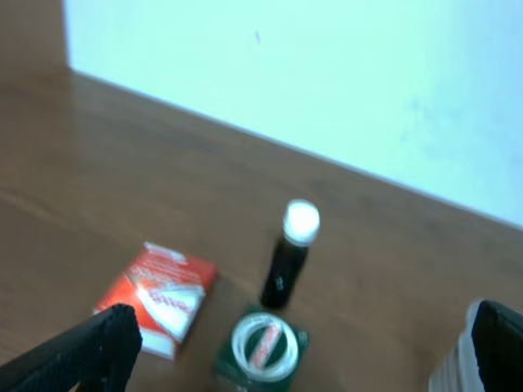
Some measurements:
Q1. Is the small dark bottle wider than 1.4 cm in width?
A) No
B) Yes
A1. B

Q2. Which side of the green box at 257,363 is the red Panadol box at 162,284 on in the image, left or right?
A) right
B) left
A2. B

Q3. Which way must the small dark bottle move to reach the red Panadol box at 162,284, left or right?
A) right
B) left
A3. B

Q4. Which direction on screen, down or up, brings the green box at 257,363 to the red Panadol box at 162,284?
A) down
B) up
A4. B

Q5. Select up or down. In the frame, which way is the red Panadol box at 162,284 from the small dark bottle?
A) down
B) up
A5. A

